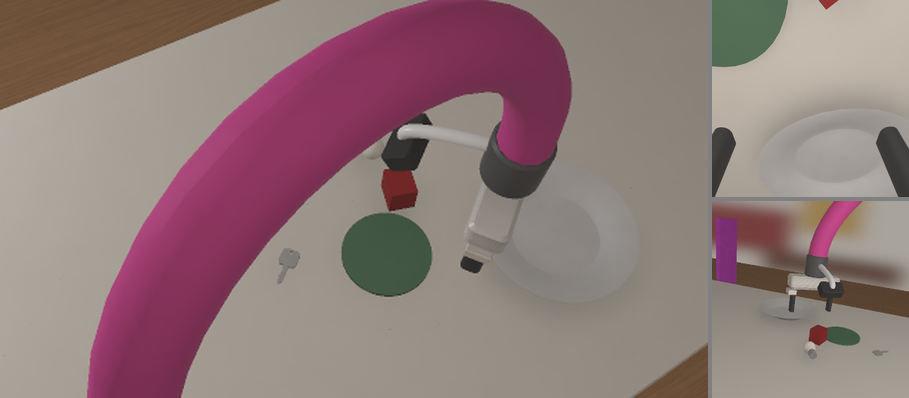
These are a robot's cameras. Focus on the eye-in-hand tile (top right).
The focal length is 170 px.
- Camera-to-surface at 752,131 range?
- 6.9 inches
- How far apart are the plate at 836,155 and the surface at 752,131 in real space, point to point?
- 3.9 inches
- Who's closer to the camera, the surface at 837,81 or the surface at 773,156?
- the surface at 837,81
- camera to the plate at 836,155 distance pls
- 7.8 inches
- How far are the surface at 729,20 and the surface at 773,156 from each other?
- 5.2 inches
